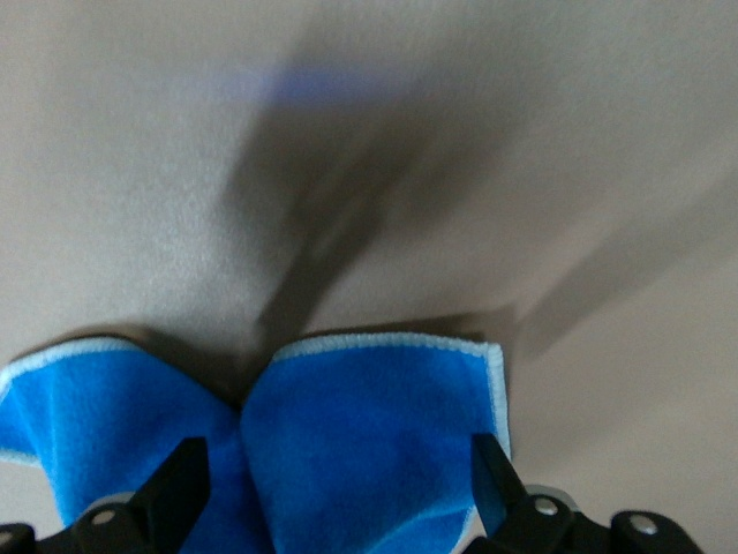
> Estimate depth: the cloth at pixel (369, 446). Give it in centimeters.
about 16.0 cm
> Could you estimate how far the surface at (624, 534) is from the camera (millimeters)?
about 92 mm
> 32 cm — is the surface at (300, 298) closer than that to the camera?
yes
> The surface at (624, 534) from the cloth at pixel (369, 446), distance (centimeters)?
about 8.7 cm
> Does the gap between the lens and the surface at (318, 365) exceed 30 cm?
no
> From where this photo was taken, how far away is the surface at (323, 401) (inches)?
about 6.4 in
